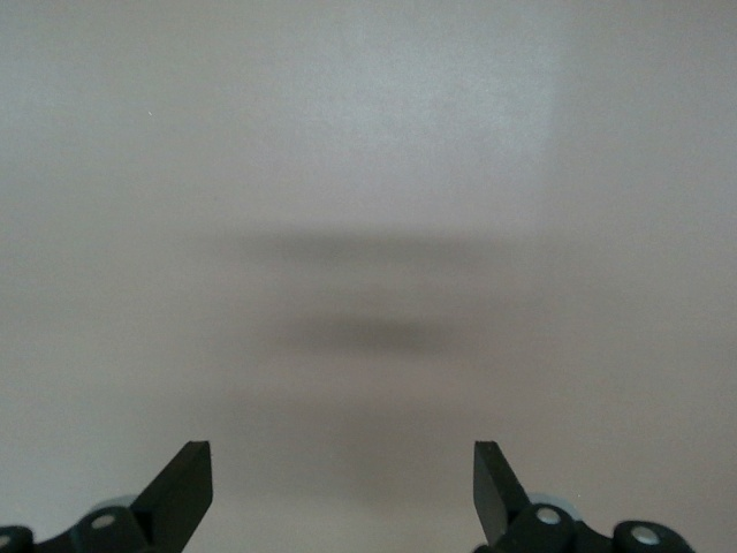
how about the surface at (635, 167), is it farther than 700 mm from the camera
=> no
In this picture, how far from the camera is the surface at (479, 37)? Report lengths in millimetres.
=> around 401 mm
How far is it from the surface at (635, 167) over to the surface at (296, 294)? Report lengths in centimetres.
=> around 35.3 cm
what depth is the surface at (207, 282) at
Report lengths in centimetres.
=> around 47.1 cm
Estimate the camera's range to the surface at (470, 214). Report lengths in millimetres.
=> around 439 mm
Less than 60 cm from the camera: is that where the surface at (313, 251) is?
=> yes
